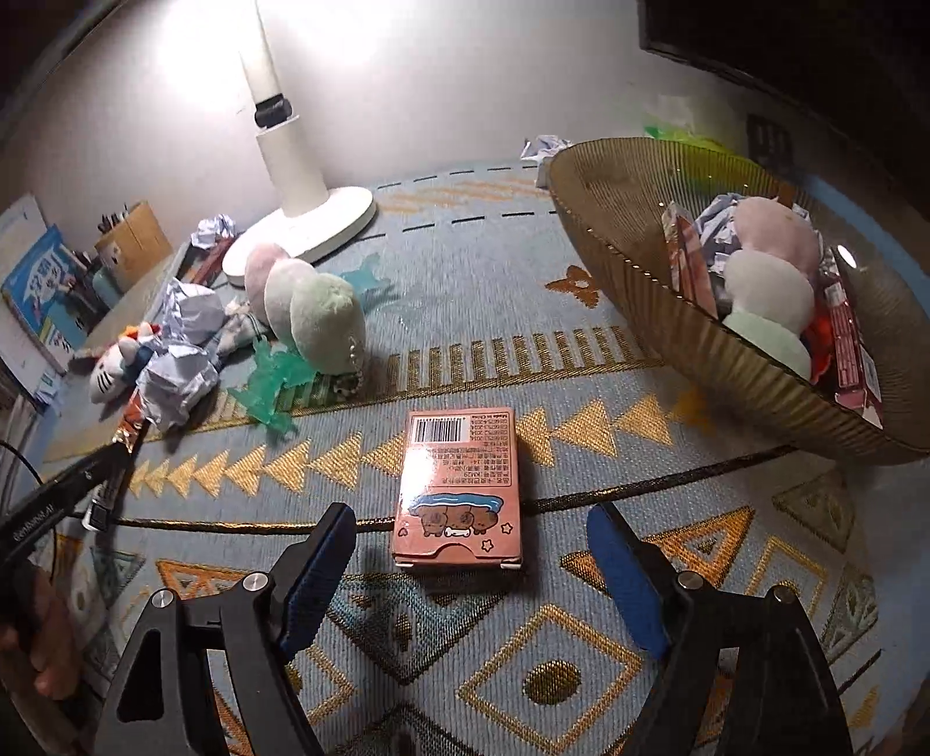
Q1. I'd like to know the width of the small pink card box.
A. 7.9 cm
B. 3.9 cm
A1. B. 3.9 cm

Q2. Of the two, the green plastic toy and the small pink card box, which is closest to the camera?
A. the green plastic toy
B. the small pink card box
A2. B. the small pink card box

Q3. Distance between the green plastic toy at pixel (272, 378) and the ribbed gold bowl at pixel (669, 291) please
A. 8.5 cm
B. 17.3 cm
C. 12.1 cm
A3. B. 17.3 cm

